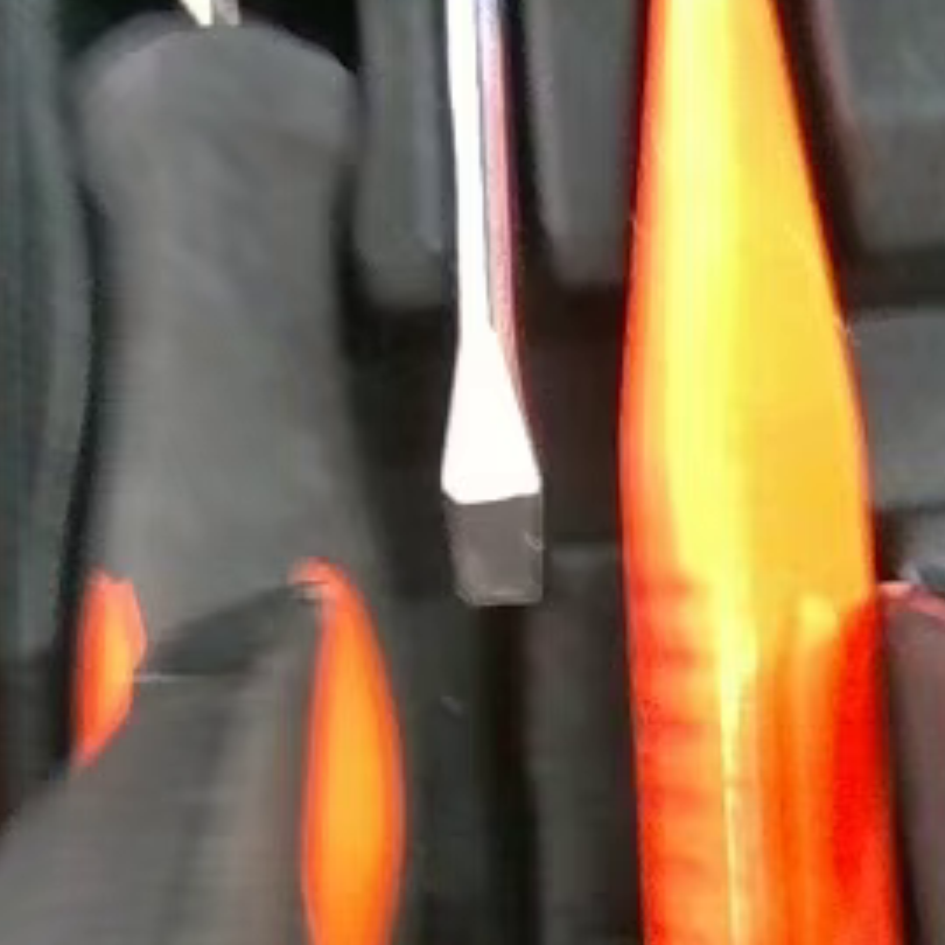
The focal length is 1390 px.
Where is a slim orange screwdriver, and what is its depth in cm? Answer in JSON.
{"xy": [757, 764], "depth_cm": 9.6}
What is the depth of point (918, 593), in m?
0.102
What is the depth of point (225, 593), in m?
0.109
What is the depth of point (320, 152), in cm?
11.7
